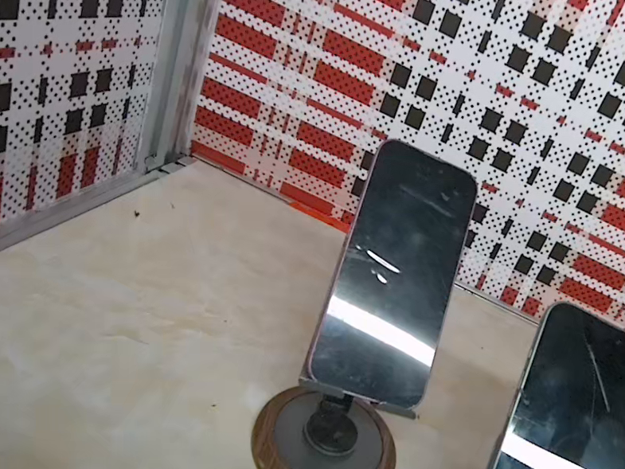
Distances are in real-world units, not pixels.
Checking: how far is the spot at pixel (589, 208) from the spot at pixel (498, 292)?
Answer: About 6.0 in.
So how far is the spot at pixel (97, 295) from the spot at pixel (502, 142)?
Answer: About 16.2 in.
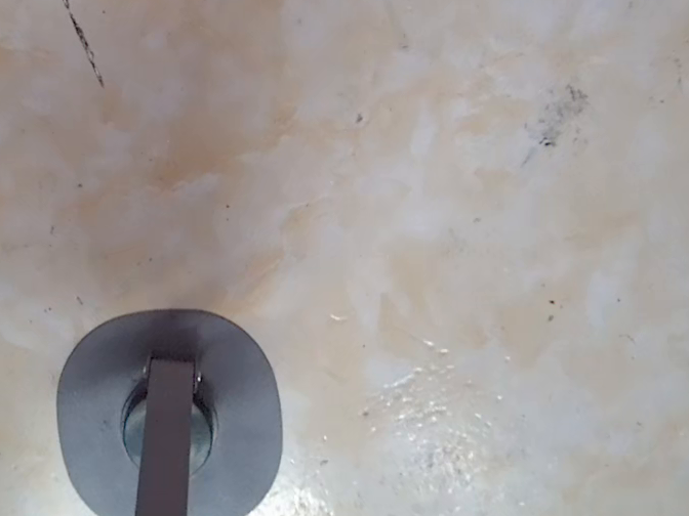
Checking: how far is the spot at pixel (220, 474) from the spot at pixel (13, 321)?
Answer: About 3.7 in.
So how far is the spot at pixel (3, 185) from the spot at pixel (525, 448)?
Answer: About 8.2 in.
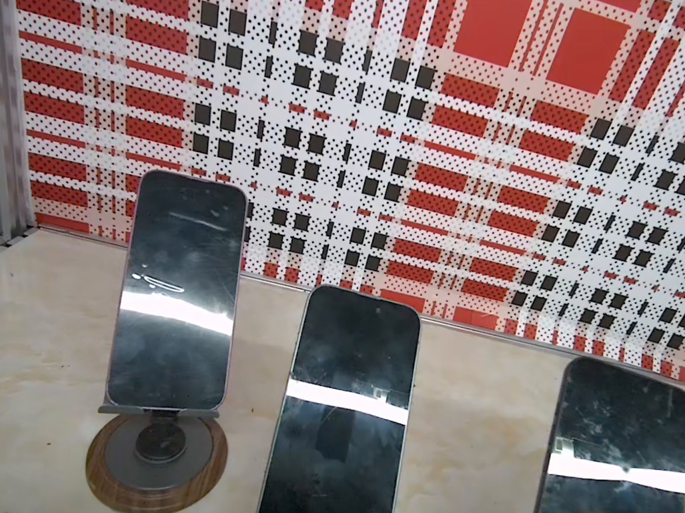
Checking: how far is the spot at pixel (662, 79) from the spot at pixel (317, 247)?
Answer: About 18.2 in.
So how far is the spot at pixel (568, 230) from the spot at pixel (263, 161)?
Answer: About 16.5 in.
